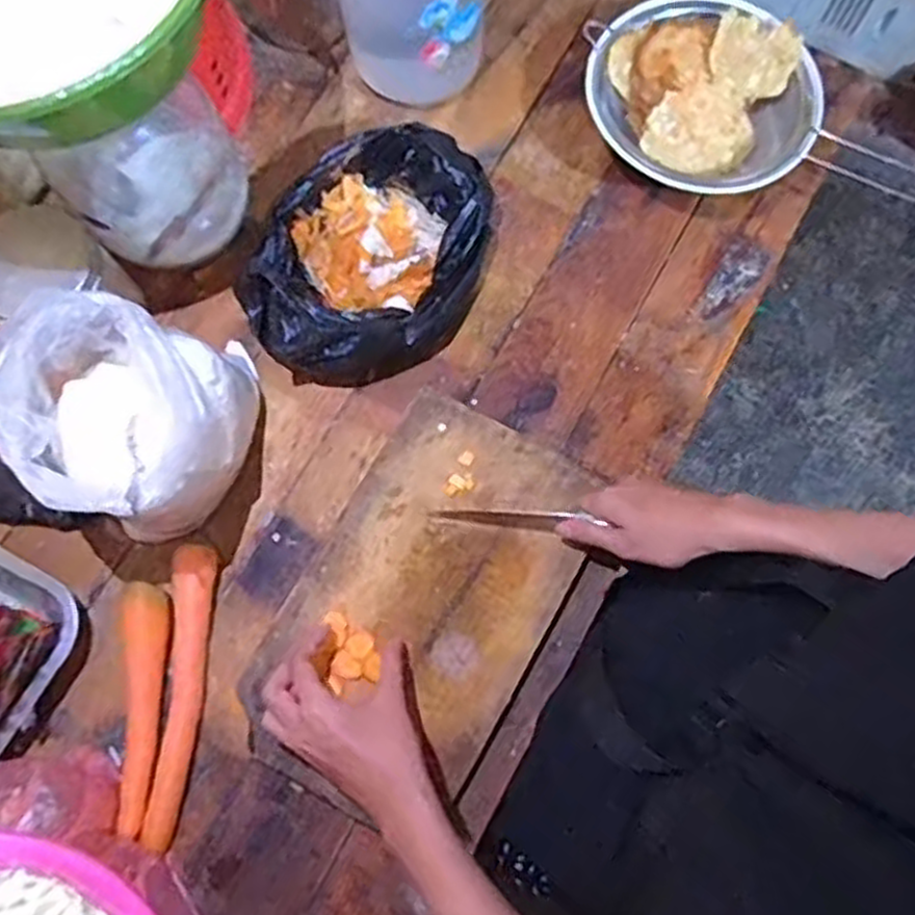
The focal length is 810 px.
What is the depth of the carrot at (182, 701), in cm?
59.0
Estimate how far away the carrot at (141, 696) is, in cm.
58.3
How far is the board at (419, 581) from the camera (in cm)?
60.3
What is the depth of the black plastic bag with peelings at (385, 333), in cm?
65.3
